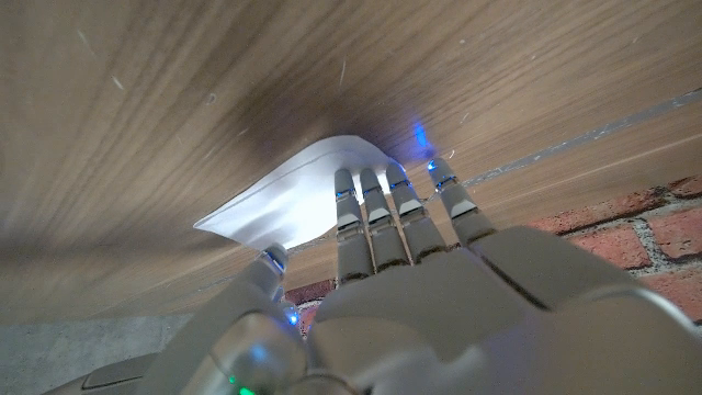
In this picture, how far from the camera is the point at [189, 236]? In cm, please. Approx. 25.2 cm.
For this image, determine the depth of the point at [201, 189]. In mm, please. Approx. 178 mm.
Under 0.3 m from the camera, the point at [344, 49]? Yes.
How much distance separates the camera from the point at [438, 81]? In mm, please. Approx. 123 mm.
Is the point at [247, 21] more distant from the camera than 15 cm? No.
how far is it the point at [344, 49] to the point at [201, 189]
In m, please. Approx. 0.139 m.
